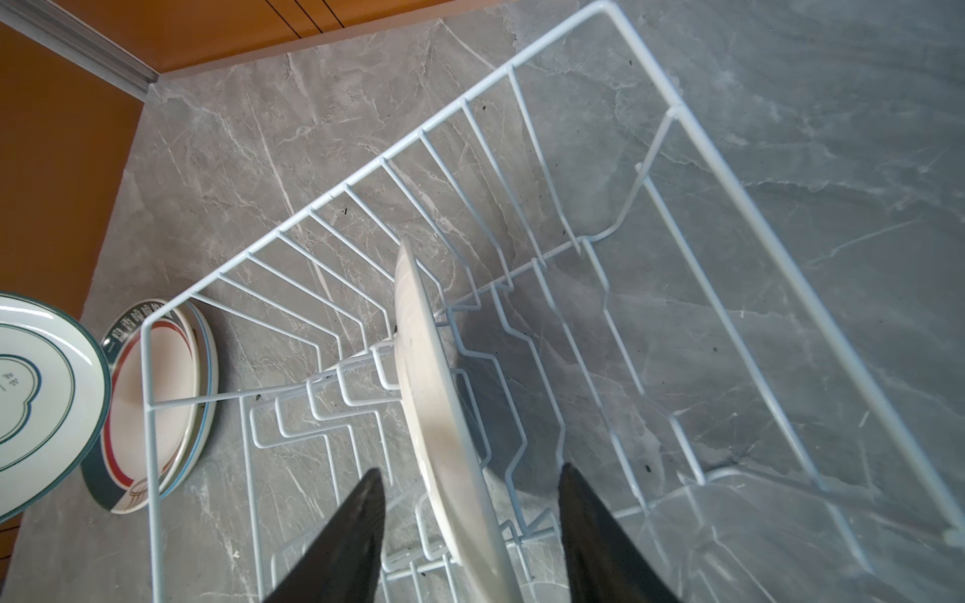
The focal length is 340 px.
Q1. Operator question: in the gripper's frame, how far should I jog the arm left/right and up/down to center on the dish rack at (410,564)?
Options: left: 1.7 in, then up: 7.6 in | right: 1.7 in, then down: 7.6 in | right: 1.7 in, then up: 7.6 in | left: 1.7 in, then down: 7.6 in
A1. left: 1.7 in, then down: 7.6 in

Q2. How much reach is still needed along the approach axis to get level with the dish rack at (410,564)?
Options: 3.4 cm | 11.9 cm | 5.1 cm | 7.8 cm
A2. 7.8 cm

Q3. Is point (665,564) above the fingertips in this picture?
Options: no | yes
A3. no

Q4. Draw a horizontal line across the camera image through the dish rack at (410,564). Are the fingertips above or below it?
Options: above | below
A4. above

